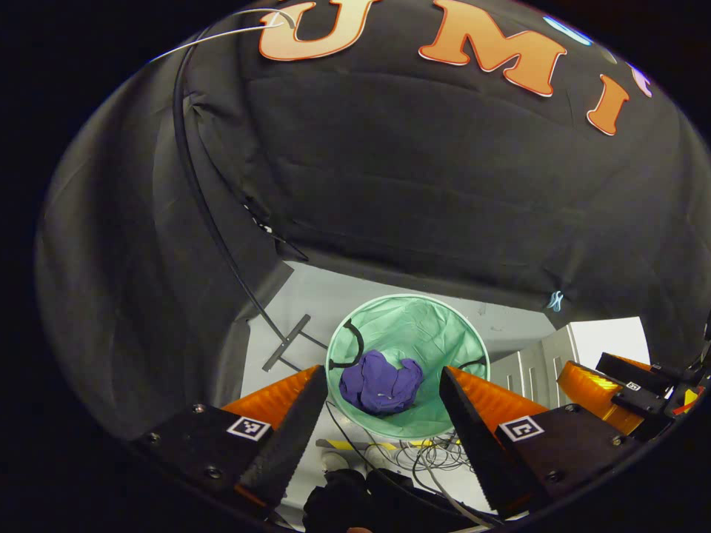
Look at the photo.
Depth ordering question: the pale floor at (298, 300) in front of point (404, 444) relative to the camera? No
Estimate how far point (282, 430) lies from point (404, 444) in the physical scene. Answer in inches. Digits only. 30.5
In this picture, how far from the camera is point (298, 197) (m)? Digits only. 0.843
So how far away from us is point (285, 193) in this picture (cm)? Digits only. 84.2
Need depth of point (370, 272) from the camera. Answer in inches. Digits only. 44.4
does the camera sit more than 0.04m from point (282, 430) Yes
